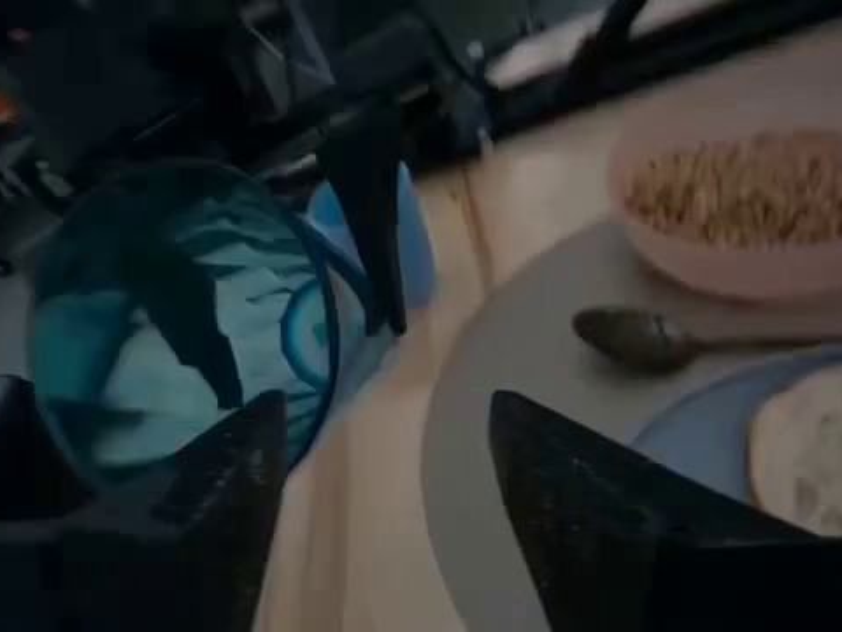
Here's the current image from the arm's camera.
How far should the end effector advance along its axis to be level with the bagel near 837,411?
5 in
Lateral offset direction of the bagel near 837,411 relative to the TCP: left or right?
right
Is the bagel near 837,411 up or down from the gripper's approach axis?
down
